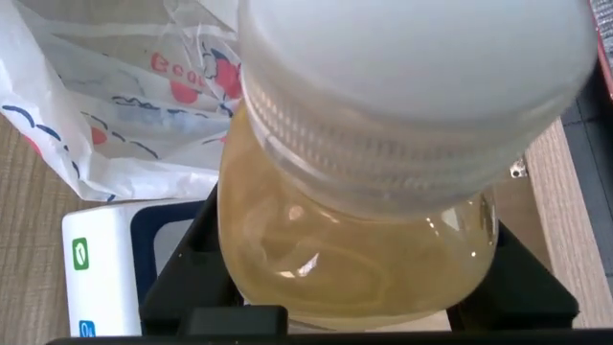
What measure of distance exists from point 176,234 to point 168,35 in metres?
0.197

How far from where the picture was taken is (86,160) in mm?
163

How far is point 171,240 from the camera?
19.8cm

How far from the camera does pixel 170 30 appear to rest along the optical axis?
11.62 inches

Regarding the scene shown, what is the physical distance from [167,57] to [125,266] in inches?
7.81

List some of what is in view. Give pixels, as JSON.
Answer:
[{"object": "white cap", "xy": [384, 192]}, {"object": "white plastic shopping bag", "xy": [105, 96]}]

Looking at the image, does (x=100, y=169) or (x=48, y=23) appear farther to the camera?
(x=48, y=23)

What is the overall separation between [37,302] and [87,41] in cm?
18.8

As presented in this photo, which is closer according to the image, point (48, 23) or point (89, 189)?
point (89, 189)

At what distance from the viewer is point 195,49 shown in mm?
315

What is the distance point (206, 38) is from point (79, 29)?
0.383 feet

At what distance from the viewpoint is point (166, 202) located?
20.2cm

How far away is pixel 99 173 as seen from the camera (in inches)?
6.68

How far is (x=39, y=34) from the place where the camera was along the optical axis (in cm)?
21.9

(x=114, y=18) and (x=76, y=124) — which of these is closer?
(x=76, y=124)

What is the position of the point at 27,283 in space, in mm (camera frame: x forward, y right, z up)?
(182, -164, -67)

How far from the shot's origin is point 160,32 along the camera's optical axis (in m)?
0.286

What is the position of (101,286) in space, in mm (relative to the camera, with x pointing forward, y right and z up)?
(171, -113, -64)
